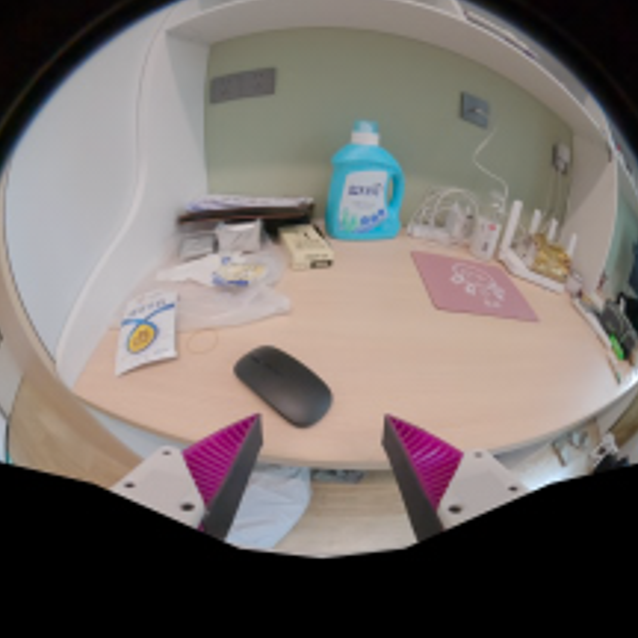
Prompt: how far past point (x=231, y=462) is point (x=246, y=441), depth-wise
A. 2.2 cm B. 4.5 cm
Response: A

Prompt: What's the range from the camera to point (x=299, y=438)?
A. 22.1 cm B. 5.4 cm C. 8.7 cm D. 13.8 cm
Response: A

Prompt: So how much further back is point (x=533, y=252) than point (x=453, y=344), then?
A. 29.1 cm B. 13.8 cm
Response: B

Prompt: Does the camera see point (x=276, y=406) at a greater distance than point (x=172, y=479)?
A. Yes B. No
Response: A

